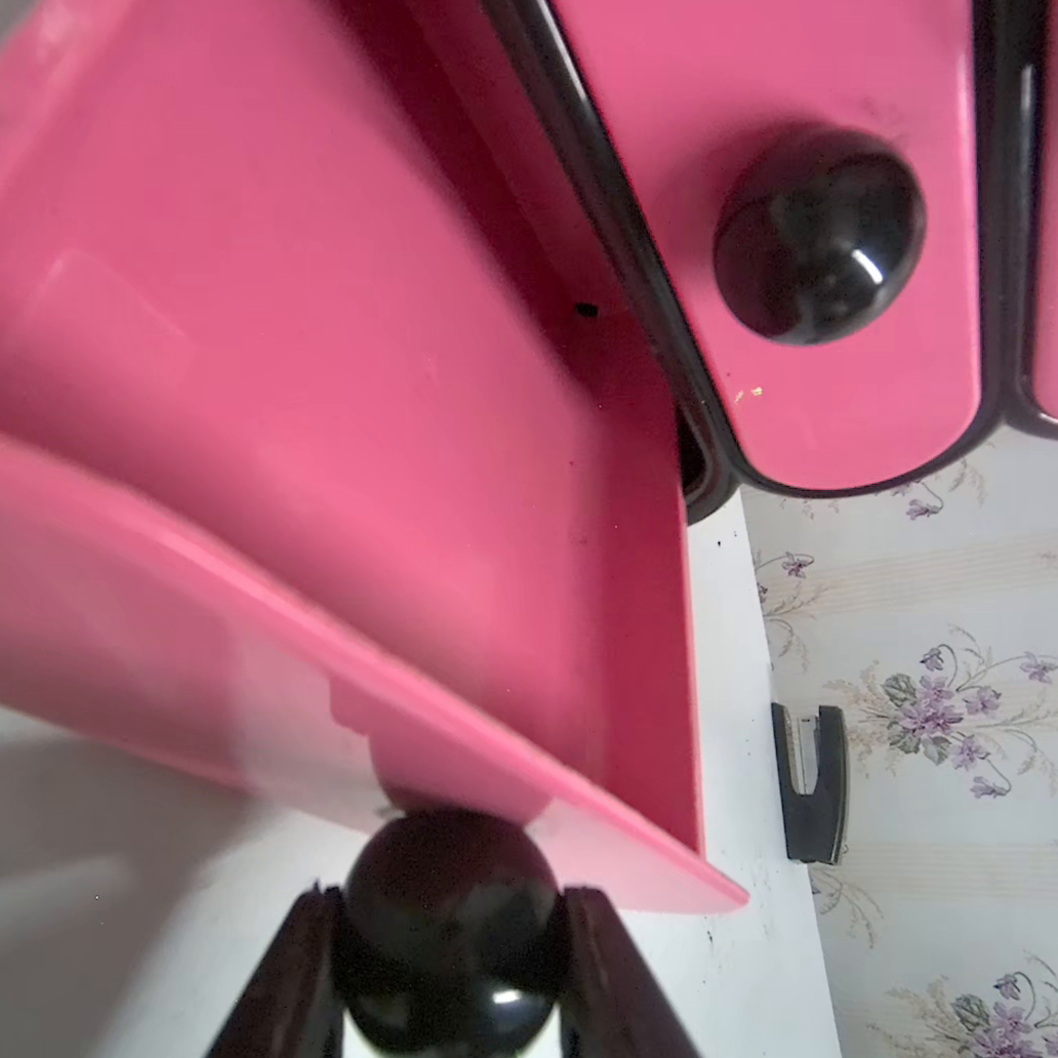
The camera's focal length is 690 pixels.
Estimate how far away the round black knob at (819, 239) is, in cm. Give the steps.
Actual size: about 2.9 cm
Opposite edges: (750, 170), (886, 305)
Apparent size = sqrt((886 - 750)^2 + (305 - 170)^2) = 192 px
Distance = focal length * actual size / apparent size = 690 * 2.9 / 192 = 10.4 cm
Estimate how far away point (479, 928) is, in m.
0.079
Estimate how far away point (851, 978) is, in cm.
58.7
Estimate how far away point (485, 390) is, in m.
0.153
